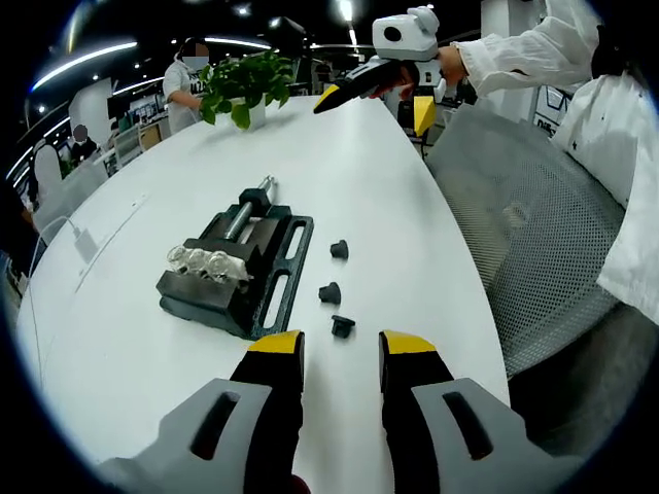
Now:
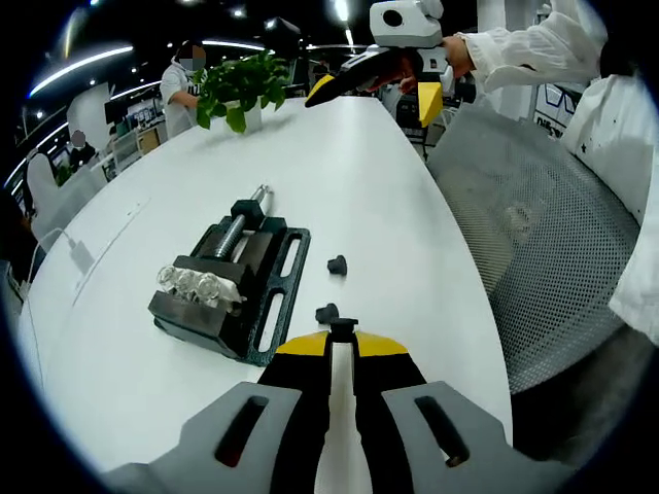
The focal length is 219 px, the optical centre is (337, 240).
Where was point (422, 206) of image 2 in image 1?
[421, 200]
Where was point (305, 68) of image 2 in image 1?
[308, 67]
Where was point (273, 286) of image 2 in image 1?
[278, 267]
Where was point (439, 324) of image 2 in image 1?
[435, 307]
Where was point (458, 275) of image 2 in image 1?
[454, 263]
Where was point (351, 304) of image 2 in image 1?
[353, 286]
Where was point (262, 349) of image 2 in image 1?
[266, 325]
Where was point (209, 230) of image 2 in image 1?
[216, 217]
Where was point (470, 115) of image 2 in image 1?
[468, 117]
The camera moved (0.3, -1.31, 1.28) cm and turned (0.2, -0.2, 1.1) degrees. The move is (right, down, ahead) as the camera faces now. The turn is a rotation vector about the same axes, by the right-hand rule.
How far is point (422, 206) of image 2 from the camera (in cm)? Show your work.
Same point in image 1: (421, 200)
Lens distortion: small
Without the rotation = (421, 200) rotated by (-0.2, 0.2, -1.1) degrees = (421, 199)
Parallax in y = 199 - 206 = -7 px, too small to triangulate
Depth ≈ 29.2 cm
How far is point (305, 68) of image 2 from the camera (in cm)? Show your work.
Same point in image 1: (308, 67)
Lens distortion: too large to triangulate
Depth ≈ 157.8 cm
